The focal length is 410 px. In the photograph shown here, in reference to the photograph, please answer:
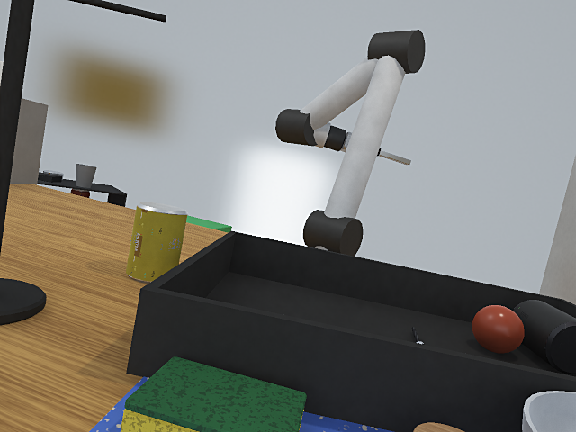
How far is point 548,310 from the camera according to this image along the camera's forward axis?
59.4cm

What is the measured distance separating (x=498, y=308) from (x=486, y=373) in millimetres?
281

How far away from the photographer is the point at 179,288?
421 millimetres

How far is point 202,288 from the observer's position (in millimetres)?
538

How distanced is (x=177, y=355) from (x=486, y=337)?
433mm

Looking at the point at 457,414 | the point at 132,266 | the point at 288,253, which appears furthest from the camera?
the point at 288,253

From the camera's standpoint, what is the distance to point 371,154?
2.759ft

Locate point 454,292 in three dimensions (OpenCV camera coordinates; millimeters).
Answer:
(293, 134, 715)

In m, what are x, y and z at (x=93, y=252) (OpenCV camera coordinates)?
(-0.331, 0.062, 0.693)

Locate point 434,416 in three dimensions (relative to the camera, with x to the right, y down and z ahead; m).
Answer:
(0.121, 0.165, 0.336)

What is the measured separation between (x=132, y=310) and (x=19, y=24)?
0.315 meters

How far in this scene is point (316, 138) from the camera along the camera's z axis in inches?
39.81

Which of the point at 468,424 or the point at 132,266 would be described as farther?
the point at 132,266

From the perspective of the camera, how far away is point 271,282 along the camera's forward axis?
720 millimetres

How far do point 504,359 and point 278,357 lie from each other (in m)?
0.387

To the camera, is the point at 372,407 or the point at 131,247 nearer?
the point at 372,407

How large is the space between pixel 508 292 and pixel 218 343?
579 mm

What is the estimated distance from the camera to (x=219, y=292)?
60.2 centimetres

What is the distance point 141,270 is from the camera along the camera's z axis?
22.94 inches

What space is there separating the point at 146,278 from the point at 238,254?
187mm

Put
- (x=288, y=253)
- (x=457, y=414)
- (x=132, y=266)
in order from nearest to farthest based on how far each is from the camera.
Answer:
(x=457, y=414) < (x=132, y=266) < (x=288, y=253)

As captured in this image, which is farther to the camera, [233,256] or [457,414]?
[233,256]

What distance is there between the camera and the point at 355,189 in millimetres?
830
